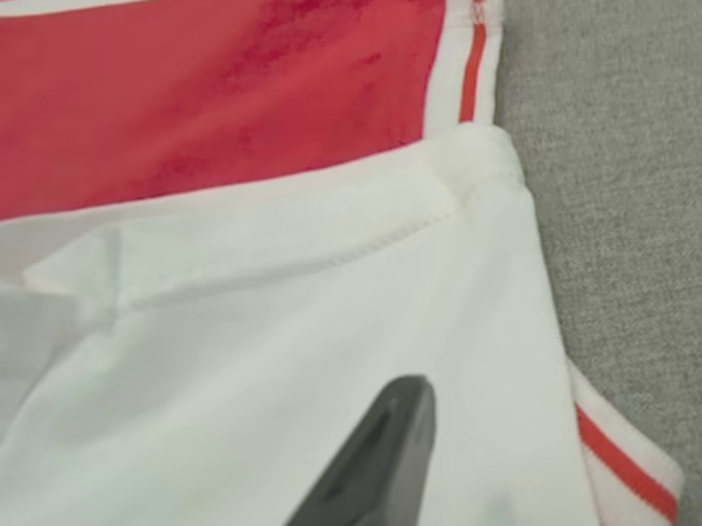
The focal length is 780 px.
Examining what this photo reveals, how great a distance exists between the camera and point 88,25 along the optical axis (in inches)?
10.30

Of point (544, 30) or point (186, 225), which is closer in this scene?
point (186, 225)

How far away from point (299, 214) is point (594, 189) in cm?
6.3

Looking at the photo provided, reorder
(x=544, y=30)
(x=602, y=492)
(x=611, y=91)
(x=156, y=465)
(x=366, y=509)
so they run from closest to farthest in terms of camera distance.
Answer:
(x=366, y=509)
(x=602, y=492)
(x=156, y=465)
(x=611, y=91)
(x=544, y=30)

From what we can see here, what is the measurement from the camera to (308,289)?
0.536ft

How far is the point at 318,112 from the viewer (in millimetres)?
196

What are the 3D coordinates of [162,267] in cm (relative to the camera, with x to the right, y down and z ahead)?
(-3.7, 0.1, 17.2)

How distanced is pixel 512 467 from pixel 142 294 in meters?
0.09

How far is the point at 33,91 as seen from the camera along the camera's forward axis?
9.90 inches

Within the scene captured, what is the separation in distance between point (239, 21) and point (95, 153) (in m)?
0.05

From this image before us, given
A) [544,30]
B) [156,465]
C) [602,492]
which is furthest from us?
[544,30]

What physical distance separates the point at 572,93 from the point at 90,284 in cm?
11.3

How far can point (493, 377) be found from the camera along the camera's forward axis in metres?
0.13

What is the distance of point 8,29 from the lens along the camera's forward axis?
279mm

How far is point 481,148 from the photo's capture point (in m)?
0.17

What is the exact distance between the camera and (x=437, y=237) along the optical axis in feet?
0.53

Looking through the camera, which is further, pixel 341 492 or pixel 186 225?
pixel 186 225

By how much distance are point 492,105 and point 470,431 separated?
8.5cm

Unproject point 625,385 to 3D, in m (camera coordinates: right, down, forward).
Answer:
(0.048, 0.022, 0.131)

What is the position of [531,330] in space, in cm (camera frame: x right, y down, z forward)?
(3.2, 1.2, 13.7)

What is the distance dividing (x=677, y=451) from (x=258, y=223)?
0.10 meters

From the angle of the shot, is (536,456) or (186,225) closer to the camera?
(536,456)

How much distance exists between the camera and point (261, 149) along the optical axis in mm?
194
